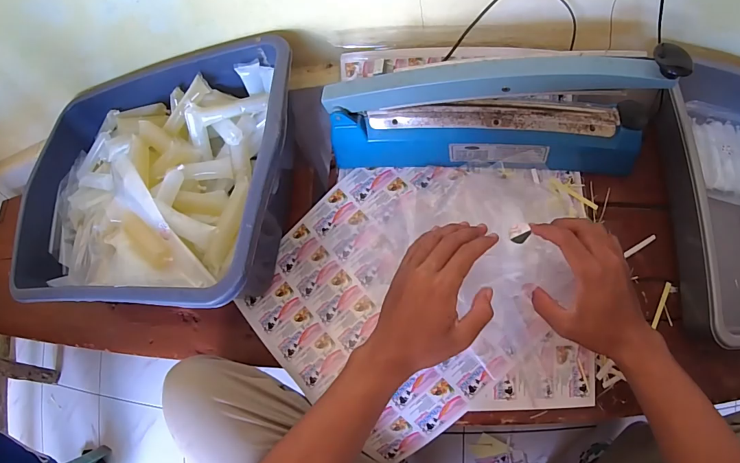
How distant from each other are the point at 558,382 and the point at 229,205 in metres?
0.45

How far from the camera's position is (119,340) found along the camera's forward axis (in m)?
0.57

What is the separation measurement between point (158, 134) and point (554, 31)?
58.3 cm

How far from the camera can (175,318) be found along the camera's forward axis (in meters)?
0.56

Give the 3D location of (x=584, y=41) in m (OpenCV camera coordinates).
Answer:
(0.291, -0.278, 0.495)

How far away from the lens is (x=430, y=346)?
1.205 ft

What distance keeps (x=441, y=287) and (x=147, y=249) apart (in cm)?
37.7

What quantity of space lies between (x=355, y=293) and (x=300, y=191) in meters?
0.17

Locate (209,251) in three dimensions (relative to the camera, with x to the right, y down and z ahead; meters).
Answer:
(-0.198, 0.021, 0.494)

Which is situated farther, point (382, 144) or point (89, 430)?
point (89, 430)

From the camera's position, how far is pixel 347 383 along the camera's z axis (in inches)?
14.51

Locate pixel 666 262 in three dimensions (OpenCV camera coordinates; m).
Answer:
(0.383, 0.031, 0.449)

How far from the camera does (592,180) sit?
19.89 inches

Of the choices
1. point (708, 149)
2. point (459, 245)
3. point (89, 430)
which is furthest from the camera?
point (89, 430)

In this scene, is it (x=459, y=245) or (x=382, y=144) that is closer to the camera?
(x=459, y=245)

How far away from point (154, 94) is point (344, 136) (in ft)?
1.11

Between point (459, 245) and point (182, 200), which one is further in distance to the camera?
point (182, 200)

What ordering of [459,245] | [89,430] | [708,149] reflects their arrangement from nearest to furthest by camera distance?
[459,245] < [708,149] < [89,430]

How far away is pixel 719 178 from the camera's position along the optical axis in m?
0.45

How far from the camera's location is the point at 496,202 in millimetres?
478

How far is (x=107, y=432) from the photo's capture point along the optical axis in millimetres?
830

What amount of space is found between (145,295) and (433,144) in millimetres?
381

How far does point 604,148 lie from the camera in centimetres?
45.5
